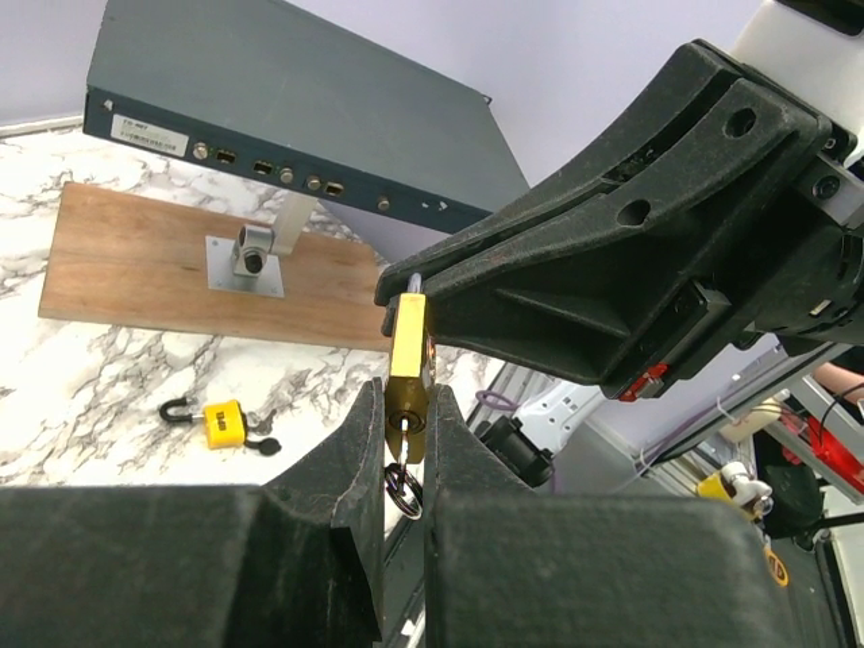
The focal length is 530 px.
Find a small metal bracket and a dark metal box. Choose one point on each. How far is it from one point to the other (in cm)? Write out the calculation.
Small metal bracket: pixel (246, 255), depth ≈ 68.9 cm
Dark metal box: pixel (299, 95), depth ≈ 48.5 cm
Gap across the image ≈ 17.0 cm
Depth gap = 68.9 − 48.5 = 20.4 cm
Total distance = √(gap across the image² + depth gap²) = √(17.0² + 20.4²) = 26.6 cm
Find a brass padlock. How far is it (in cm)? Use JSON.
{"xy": [408, 354], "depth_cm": 13.6}
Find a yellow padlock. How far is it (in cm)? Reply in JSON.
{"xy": [223, 423], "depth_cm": 56.1}
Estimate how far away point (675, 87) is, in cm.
15.0
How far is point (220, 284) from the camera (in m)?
0.690
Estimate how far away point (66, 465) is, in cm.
48.3
